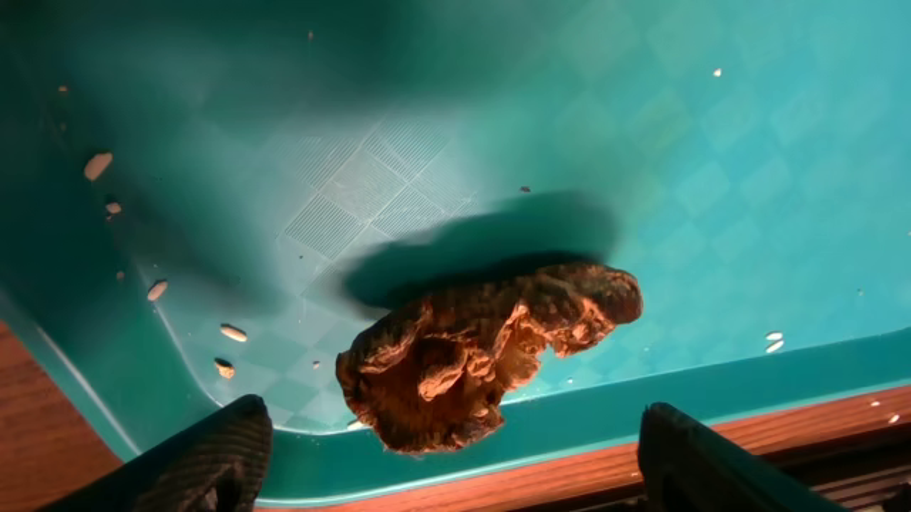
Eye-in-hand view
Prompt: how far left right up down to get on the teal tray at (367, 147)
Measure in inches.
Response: Correction is 0.6 inches left and 2.1 inches up.

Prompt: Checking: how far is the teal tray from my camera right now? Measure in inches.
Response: The depth is 3.4 inches.

